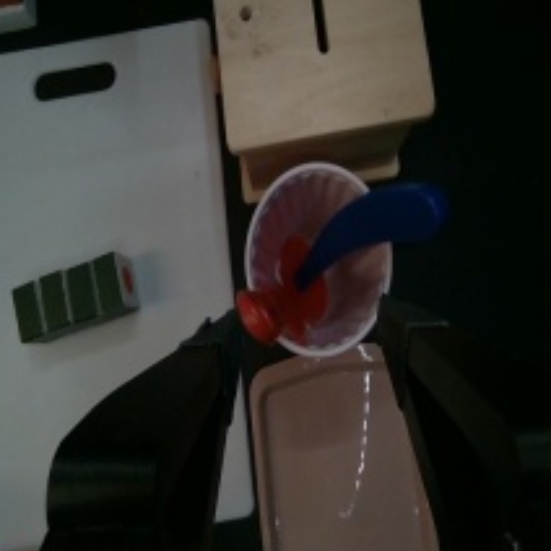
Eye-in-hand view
Q1. Please tell me the depth of the pink tray at (333, 492) as seen from the camera.
A: 74 mm B: 780 mm C: 162 mm D: 356 mm
A1. D

Q2. Is the red cup at (310, 307) more in the foreground than the blue knife at (378, 227)?
A: Yes B: No
A2. B

Q3. Along the viewing direction, how far away is the spot at (201, 196)?
A: 383 mm B: 794 mm
A3. A

Q4. Checking: how far is the spot at (266, 391) from my camera right now?
A: 575 mm B: 362 mm
A4. B

Q5. Which is nearer to the camera, would you say: the spot at (120, 144) or the spot at (320, 9)?
A: the spot at (320, 9) B: the spot at (120, 144)
A5. A

Q6. What's the depth to the spot at (29, 81)?
A: 693 mm B: 1210 mm C: 397 mm D: 2113 mm
A6. C

